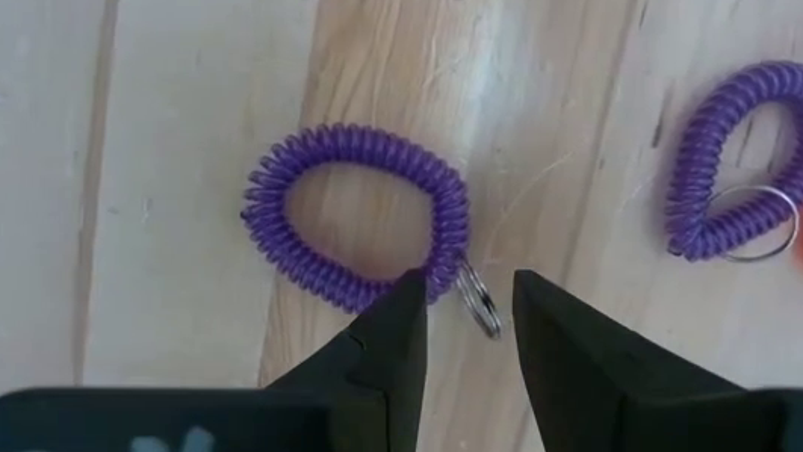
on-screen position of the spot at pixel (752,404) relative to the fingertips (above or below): below
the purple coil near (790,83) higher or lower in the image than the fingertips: higher
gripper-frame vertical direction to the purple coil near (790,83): up
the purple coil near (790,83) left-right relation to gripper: right
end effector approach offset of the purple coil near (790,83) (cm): 3.5
